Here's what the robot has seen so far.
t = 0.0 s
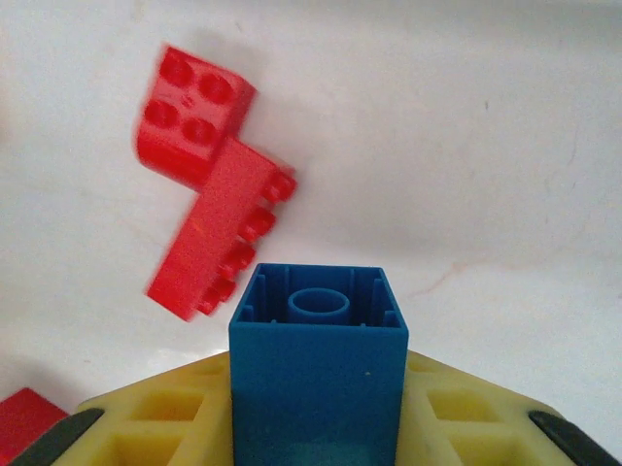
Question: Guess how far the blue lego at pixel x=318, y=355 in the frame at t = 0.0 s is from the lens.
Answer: around 0.069 metres

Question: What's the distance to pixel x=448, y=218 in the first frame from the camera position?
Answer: around 0.144 metres

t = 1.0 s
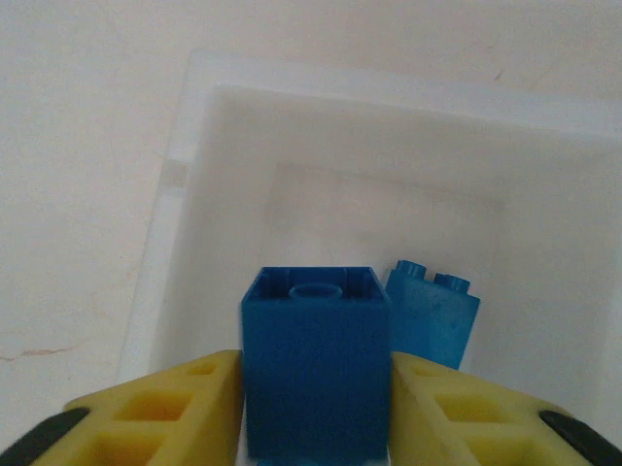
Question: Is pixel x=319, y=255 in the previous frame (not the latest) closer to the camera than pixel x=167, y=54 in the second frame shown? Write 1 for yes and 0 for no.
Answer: 1

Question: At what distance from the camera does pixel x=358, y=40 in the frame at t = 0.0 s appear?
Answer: around 0.141 metres

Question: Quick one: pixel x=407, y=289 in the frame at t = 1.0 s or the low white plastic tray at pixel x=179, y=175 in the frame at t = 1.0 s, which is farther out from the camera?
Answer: pixel x=407, y=289 in the frame at t = 1.0 s

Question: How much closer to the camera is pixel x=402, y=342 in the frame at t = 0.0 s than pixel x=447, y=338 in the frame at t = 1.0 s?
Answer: 0.062 metres

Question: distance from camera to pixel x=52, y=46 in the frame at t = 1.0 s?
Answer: around 0.200 metres

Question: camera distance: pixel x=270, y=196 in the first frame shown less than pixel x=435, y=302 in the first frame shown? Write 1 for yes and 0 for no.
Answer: 1

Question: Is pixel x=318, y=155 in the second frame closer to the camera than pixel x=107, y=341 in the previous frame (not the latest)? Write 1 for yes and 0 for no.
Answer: 1

